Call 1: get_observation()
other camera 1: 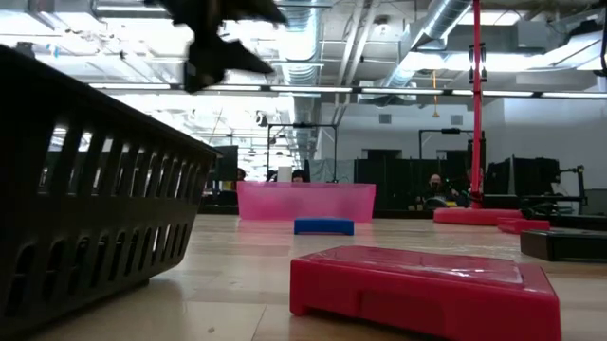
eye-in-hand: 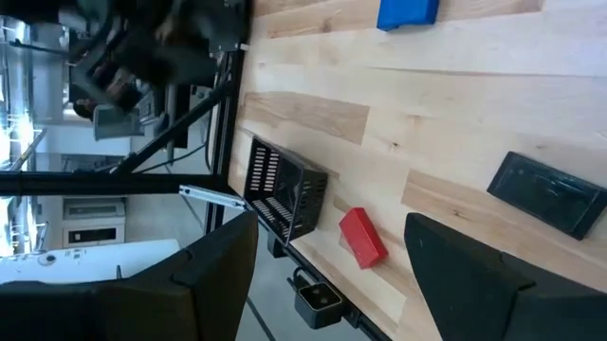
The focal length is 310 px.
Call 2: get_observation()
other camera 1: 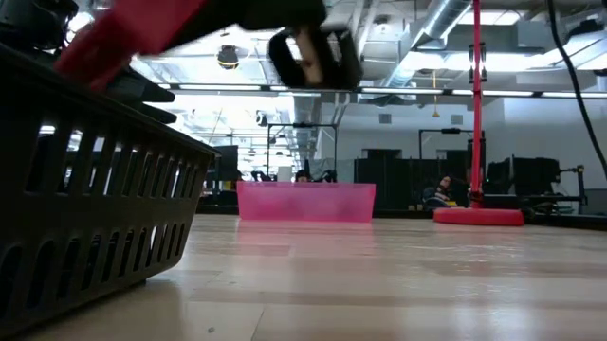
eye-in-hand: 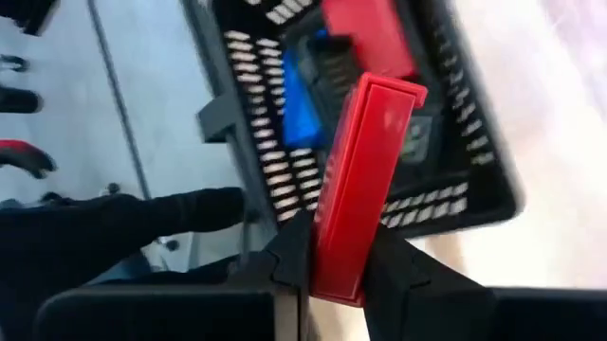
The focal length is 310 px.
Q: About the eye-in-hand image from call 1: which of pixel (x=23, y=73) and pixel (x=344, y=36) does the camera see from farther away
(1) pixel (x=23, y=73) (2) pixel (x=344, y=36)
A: (1)
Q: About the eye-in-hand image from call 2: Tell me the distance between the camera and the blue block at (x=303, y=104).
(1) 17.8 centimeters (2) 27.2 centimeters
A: (1)
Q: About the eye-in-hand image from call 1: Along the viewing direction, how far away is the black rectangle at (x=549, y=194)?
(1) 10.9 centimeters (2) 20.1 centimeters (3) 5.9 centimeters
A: (2)
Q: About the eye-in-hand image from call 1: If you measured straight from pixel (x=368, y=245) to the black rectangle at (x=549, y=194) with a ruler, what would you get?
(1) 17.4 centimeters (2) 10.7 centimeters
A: (1)
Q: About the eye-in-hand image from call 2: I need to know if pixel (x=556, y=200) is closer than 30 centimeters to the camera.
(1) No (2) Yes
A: (2)
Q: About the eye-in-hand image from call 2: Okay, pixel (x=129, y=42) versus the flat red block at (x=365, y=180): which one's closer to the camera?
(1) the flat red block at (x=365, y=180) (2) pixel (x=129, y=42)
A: (1)
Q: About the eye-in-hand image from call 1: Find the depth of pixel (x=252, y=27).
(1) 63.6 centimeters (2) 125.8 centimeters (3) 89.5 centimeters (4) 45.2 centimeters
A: (1)
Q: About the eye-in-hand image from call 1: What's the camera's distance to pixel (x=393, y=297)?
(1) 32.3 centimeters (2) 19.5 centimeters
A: (1)
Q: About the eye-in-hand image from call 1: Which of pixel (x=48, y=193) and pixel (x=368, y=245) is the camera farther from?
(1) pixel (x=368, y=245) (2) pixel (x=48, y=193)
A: (2)
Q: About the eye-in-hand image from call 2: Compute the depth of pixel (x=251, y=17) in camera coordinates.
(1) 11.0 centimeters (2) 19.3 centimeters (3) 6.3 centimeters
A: (2)
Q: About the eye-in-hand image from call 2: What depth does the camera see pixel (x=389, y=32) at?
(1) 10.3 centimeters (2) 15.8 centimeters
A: (2)
